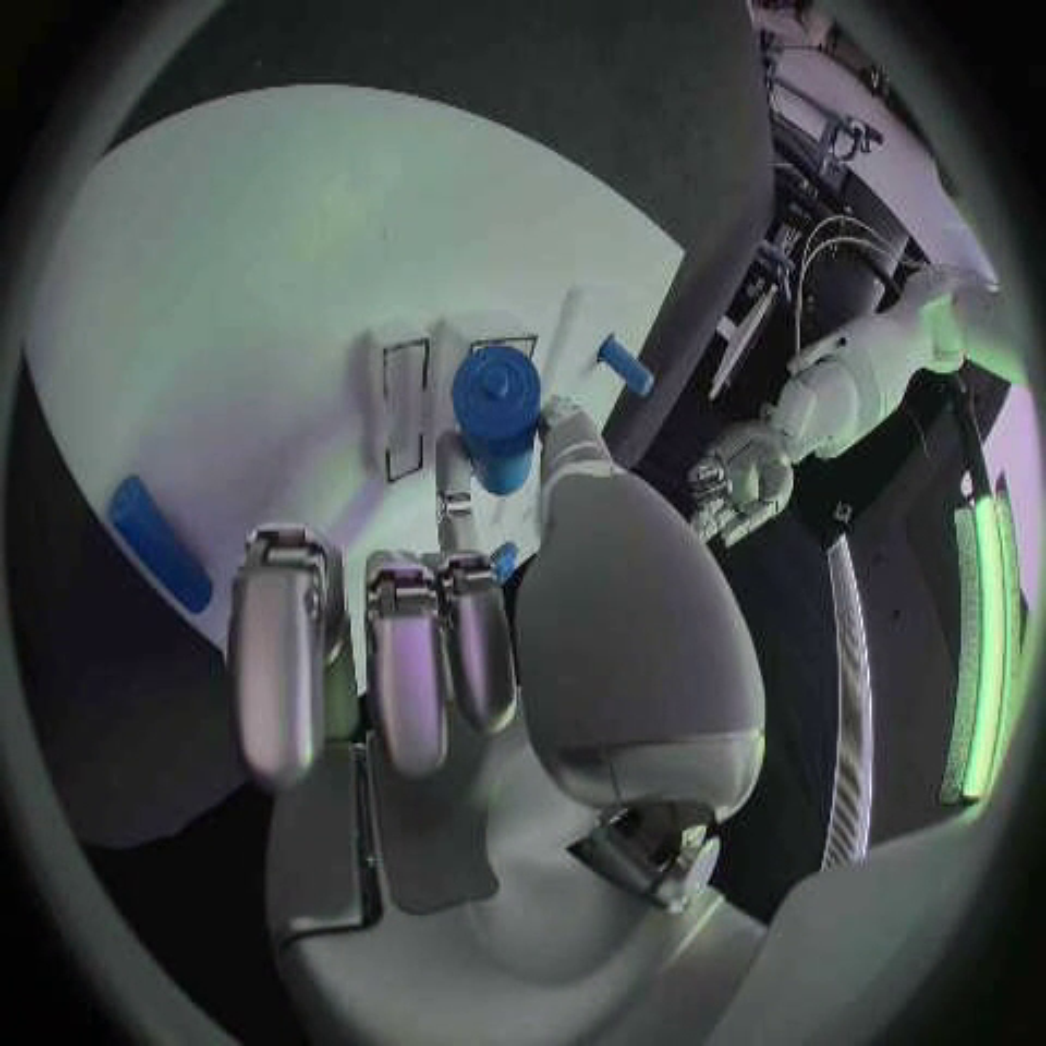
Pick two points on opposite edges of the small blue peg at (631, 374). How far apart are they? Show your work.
Physical size ≈ 4.6 cm
Edge pixels: (601, 344), (650, 393)
Size in pixels = √((650 − 601)² + (393 − 344)²) = 69 px
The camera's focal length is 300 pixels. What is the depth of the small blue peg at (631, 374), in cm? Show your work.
Distance from the camera = focal length × physical size / size in pixels = 300 × 4.6 / 69 = 20.0 cm
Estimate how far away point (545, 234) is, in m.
0.113
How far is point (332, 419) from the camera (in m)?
0.100
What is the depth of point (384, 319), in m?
0.091
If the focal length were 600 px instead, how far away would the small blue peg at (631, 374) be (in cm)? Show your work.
Distance from the camera = focal length × physical size / size in pixels = 600 × 4.6 / 69 = 40.0 cm
